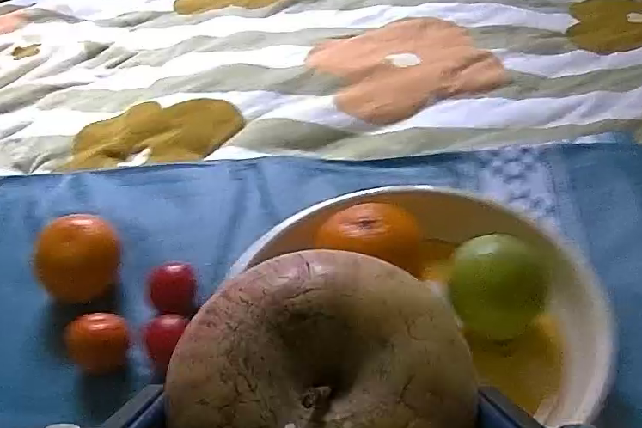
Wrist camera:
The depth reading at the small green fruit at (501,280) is 30.3 cm.
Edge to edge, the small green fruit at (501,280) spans 5.0 cm.
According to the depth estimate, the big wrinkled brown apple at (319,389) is 11.6 cm from the camera.
